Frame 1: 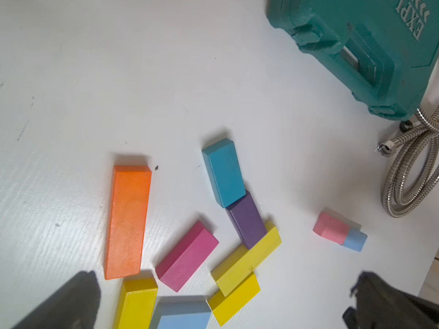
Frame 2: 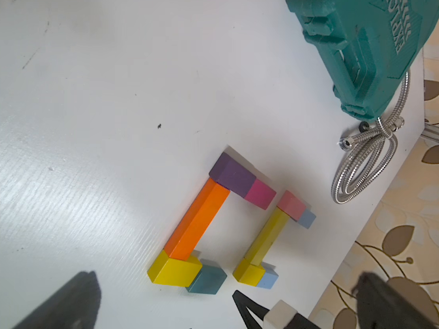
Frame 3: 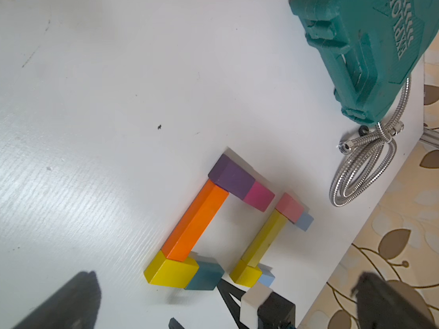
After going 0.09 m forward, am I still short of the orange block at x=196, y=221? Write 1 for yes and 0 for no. 1
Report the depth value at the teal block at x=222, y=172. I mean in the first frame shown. approximately 0.257 m
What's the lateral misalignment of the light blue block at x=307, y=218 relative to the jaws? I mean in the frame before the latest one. right: 0.138 m
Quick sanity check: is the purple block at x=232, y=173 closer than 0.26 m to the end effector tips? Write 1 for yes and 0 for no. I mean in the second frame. 1
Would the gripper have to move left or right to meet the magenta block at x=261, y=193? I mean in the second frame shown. right
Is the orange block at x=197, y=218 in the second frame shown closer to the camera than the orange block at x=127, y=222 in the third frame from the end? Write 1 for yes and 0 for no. 0
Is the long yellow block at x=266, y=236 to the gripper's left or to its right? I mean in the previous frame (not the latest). right
